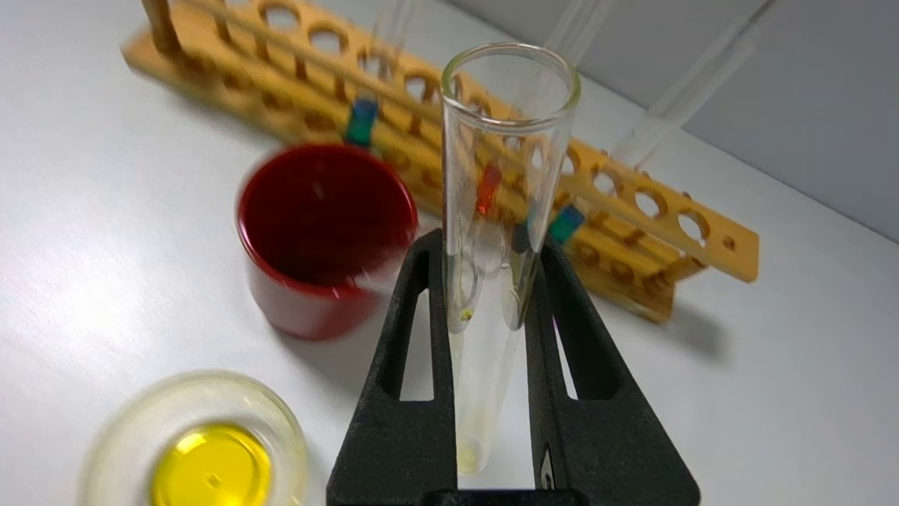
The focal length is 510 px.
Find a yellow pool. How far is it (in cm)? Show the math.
Pixel: (197, 456)
Opposite edges: (151, 477), (272, 477)
Span in pixels = 272 - 151 = 121 px
True span ≈ 5.6 cm
Distance = focal length × true span / span in pixels = 510 × 5.6 / 121 = 23.6 cm
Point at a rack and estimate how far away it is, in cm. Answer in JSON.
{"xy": [678, 212], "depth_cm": 30.1}
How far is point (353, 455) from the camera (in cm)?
8.6
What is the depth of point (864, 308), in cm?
44.4
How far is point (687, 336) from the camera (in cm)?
37.4
